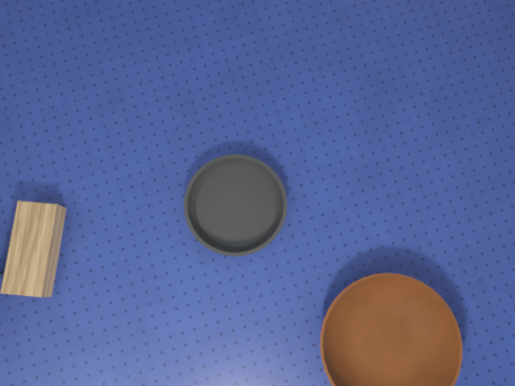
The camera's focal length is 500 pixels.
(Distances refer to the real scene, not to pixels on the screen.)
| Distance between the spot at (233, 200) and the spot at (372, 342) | 22.7 cm |
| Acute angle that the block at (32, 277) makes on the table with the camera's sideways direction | 85° |
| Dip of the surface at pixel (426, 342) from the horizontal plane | 35° |
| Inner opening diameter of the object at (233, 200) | 11.0 cm |
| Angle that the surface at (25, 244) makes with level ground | 0° |
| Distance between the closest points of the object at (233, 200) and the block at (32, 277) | 14.0 cm |
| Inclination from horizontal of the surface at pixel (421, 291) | 63° |
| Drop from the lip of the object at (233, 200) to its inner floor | 1.9 cm |
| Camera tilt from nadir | 11° |
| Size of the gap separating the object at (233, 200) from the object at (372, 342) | 9.3 cm |
